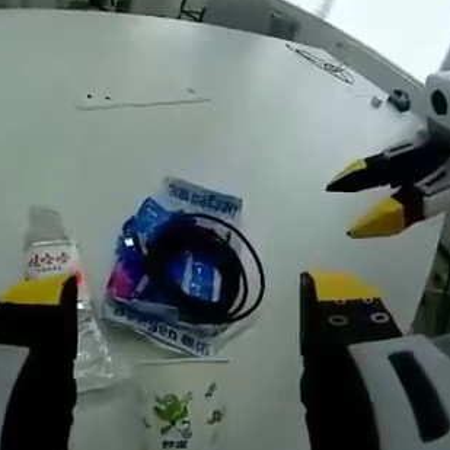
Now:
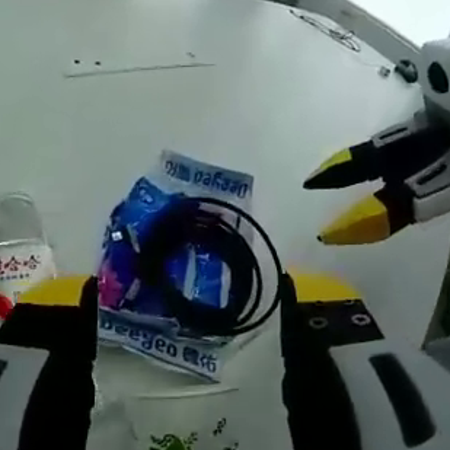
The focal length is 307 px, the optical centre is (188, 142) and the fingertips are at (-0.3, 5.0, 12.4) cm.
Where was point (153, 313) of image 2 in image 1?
[159, 302]
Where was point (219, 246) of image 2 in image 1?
[212, 254]
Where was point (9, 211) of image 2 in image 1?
[40, 219]
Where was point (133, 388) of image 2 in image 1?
[141, 357]
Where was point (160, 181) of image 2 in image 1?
[164, 200]
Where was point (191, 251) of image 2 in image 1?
[189, 257]
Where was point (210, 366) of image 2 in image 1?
[204, 351]
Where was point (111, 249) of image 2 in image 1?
[124, 253]
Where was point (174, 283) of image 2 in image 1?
[175, 281]
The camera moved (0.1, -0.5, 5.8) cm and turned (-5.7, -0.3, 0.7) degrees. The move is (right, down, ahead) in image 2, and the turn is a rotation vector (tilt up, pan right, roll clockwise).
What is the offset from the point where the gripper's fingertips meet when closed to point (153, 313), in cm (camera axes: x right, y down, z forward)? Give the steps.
Match in image 1: (159, 302)
Lens distortion: significant, but it mostly cancels in the depth
Corrected for the turn = (159, 302) rotated by (5.7, 0.3, -0.7) degrees = (164, 265)
Parallax in y = 265 - 313 = -48 px
Pixels from centre = 265 - 142 = 123 px
Depth = (focal length · move down - pixels from centre · move ahead) / parallax = (307 · (-0.5) - 123 · 5.8) / (-48) = (-153.5 - 713.4) / (-48) = -866.9 / (-48) = 18.1 cm
Right of the camera ≈ -2.3 cm
Down from the camera ≈ 11.4 cm
From the fingertips = (right, down, depth) - fingertips = (-2.3, 11.4, 18.1) - (-0.3, 5.0, 12.4) = (-2.0, 6.4, 5.7) cm
Is that point where the fingertips would close? no
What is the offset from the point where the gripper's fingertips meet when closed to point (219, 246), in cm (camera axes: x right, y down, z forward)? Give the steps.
Match in image 1: (212, 254)
Lens distortion: too large to triangulate
Depth by eye ≈ 25.4 cm
Right of the camera ≈ 2.6 cm
Down from the camera ≈ 9.0 cm
From the fingertips = (right, down, depth) - fingertips = (2.6, 9.0, 25.4) - (-0.3, 5.0, 12.4) = (2.9, 4.0, 13.0) cm
Is that point where the fingertips would close? no
